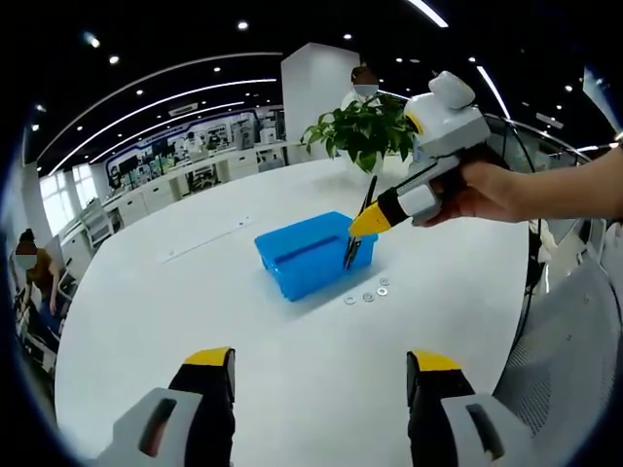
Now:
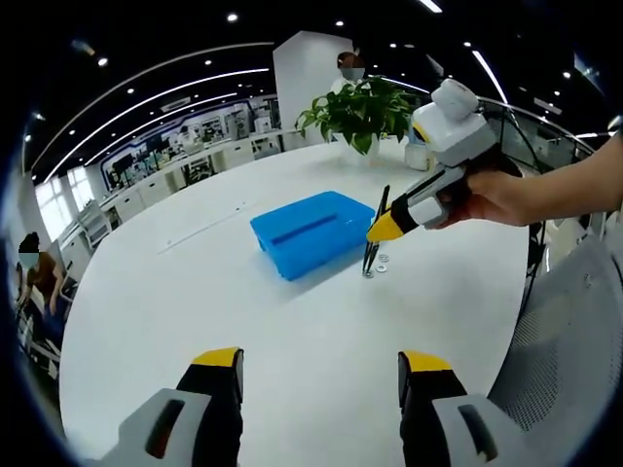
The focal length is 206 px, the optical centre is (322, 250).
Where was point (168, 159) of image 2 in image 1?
[173, 164]
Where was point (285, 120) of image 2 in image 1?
[290, 131]
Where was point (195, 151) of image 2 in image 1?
[199, 158]
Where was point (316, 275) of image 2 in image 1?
[318, 297]
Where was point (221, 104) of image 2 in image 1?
[228, 112]
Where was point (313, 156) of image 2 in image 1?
[318, 172]
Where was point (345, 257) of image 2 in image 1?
[347, 279]
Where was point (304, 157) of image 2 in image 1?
[308, 172]
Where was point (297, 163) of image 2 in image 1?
[301, 179]
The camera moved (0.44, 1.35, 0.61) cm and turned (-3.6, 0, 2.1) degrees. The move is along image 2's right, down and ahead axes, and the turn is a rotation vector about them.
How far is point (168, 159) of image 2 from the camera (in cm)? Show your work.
Same point in image 1: (173, 164)
Lens distortion: too large to triangulate
Depth ≈ 357.4 cm
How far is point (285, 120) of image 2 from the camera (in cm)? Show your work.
Same point in image 1: (290, 131)
Lens distortion: too large to triangulate
Depth ≈ 273.4 cm
